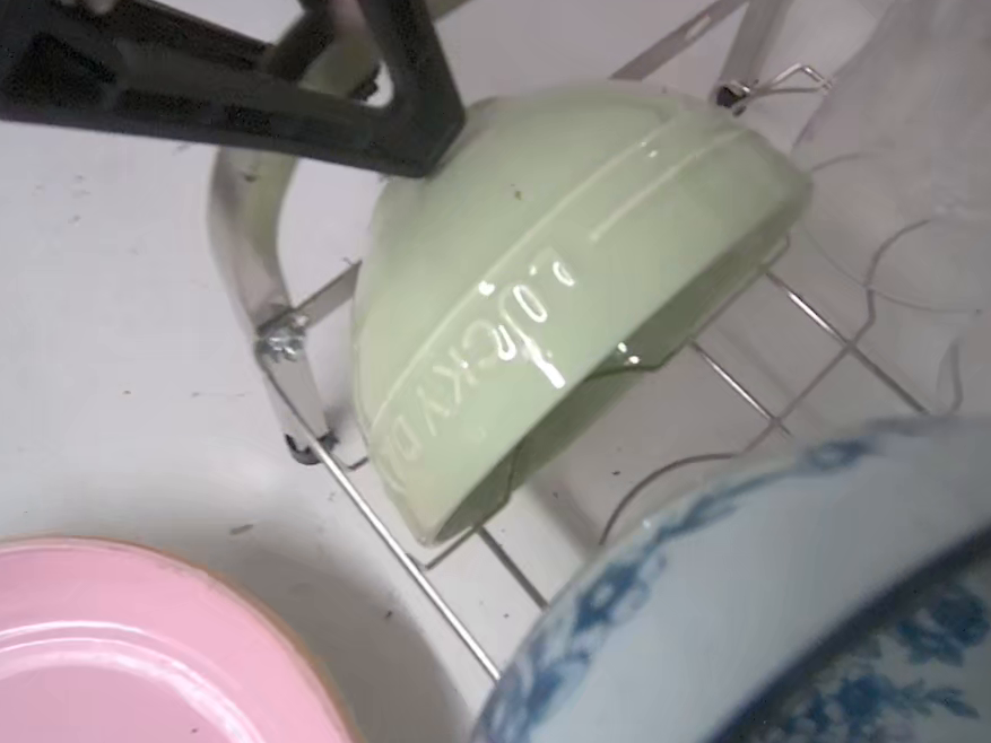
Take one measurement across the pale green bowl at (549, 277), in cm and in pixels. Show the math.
True size ≈ 9.1 cm
Edge pixels: (356, 423), (713, 105)
Apparent size = √((713 - 356)² + (423 - 105)²) = 478 px
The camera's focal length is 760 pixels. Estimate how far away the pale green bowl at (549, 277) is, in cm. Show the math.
Distance = focal length × true size / apparent size = 760 × 9.1 / 478 = 14.5 cm
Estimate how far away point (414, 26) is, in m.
0.126
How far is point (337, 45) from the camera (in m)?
0.149
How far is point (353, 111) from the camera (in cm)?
12.9
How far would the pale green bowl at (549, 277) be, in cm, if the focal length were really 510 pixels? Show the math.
Distance = focal length × true size / apparent size = 510 × 9.1 / 478 = 9.7 cm
